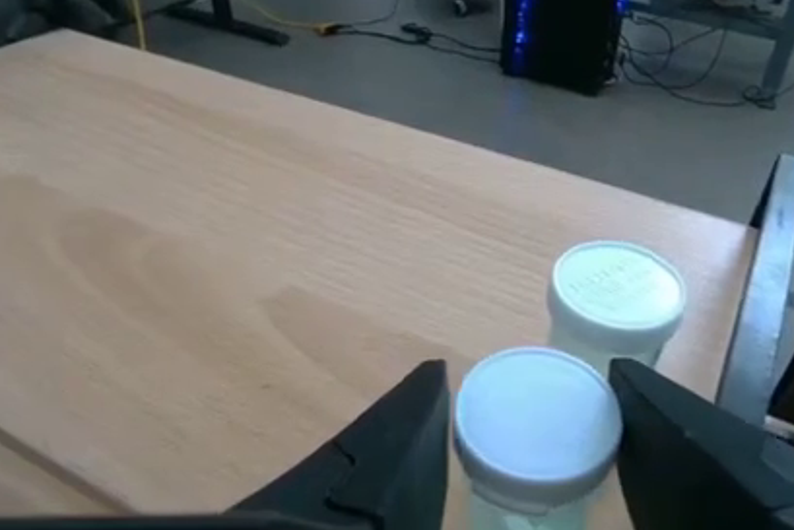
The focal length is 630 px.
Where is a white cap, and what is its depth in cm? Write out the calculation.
Location: (536, 412)
Edge pixels: (537, 348), (537, 505)
Size in pixels = 505 - 348 = 157 px
Actual size: about 2.7 cm
Depth = focal length * actual size / size in pixels = 630 * 2.7 / 157 = 10.8 cm
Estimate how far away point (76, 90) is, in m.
0.311
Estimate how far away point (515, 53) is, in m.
2.767
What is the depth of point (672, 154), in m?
2.322
